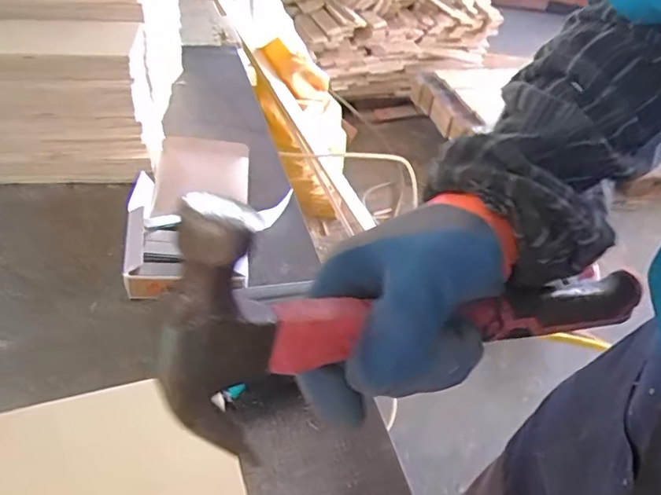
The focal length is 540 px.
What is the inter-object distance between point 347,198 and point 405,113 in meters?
0.81

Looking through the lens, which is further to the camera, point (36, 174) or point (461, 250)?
point (36, 174)

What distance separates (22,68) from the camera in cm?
63.4

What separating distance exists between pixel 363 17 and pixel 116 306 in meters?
2.31

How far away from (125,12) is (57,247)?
0.34m

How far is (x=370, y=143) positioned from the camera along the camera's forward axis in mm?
2340

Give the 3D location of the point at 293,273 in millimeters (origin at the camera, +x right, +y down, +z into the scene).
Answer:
(-44, 30, 636)

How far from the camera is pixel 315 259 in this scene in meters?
0.66

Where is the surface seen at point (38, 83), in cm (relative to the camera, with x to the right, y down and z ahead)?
(-34.8, -19.6, 64.8)

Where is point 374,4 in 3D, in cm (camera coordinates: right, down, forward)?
(21.2, -116.2, 258.5)

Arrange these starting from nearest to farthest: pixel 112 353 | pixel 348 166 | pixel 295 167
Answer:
pixel 112 353
pixel 295 167
pixel 348 166

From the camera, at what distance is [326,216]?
1.93 meters

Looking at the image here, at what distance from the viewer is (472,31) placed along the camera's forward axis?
8.577 ft

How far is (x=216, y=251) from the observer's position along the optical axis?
0.18m

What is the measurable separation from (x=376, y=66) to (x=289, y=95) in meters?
1.03

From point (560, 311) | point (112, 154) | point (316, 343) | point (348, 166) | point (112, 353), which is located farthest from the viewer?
point (348, 166)

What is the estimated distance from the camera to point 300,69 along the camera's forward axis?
1585mm

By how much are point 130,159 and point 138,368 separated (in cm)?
32.1

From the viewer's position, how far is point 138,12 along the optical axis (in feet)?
2.44

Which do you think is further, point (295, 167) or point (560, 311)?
point (295, 167)

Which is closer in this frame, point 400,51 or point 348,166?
point 348,166

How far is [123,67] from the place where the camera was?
25.14 inches

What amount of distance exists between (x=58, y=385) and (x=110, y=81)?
36.3cm
